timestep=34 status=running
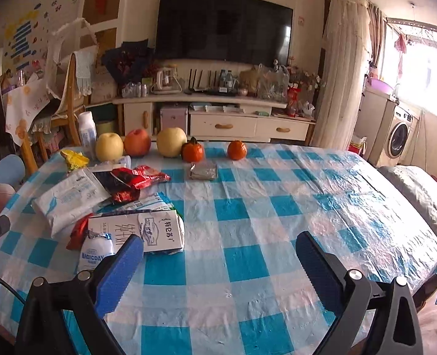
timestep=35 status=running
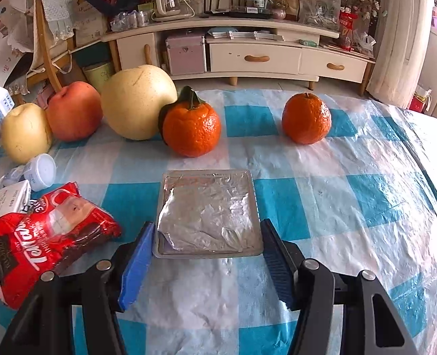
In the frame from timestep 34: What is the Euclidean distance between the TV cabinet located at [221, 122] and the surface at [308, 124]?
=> 83 cm
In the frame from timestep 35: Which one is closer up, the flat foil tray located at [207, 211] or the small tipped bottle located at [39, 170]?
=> the flat foil tray
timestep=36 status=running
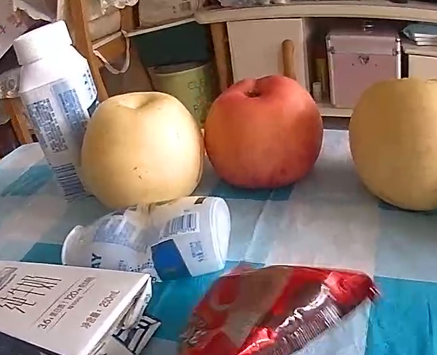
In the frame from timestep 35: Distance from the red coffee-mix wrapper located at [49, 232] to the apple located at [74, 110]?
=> 14 cm
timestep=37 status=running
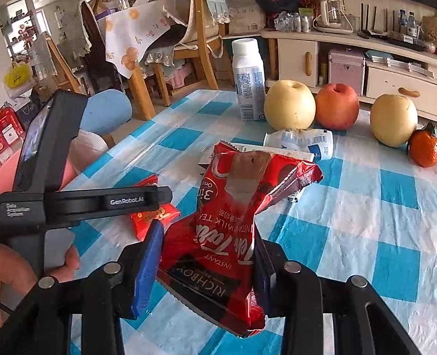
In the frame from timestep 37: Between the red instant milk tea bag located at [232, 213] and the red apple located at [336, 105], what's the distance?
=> 27 cm
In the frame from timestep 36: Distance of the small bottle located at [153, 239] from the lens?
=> 20 cm
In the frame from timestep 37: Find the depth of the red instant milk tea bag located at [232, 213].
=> 11 cm
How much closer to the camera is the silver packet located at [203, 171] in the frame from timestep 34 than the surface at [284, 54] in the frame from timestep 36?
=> 81 cm
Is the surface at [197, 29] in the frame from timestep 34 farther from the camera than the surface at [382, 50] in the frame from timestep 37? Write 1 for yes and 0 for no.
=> 1
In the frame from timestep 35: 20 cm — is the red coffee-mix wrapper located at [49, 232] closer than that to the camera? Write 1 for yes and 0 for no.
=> 1
